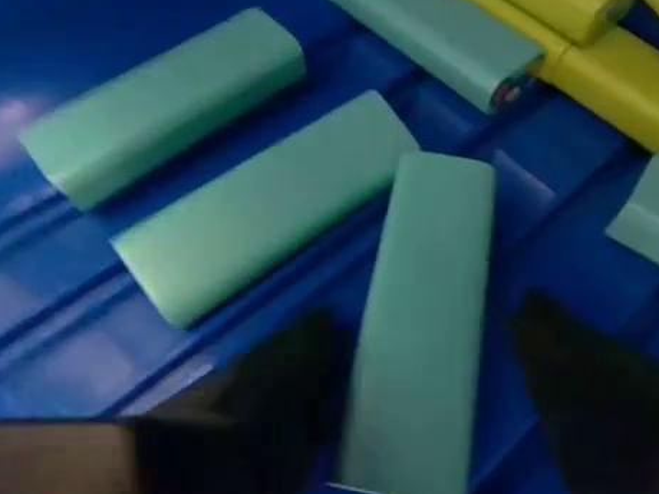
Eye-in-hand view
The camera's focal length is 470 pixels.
**If a hook dragged the teal block located at (95, 144) horizontally until it lined up with the picture's centre, would it move left or right?**
right

**If the image centre were the origin and the x-axis pointed right, would the teal block located at (95, 144)'s x value be positive or negative?**
negative

